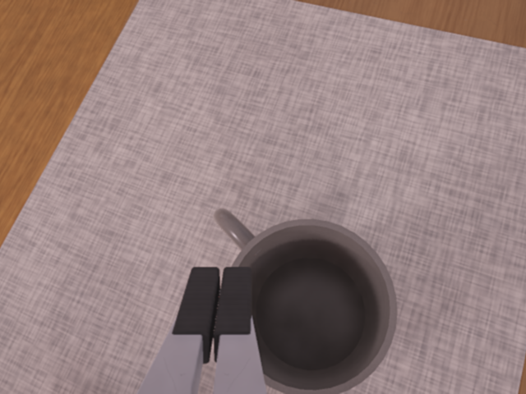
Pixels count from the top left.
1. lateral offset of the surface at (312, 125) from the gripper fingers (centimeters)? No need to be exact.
Right by 6 cm.
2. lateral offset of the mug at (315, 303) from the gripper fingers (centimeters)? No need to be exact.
Right by 5 cm.
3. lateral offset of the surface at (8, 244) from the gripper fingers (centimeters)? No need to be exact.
Left by 18 cm.
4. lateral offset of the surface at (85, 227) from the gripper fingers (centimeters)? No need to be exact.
Left by 12 cm.
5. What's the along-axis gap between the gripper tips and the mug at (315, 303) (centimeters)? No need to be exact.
11 cm.
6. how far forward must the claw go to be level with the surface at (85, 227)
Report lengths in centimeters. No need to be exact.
16 cm.
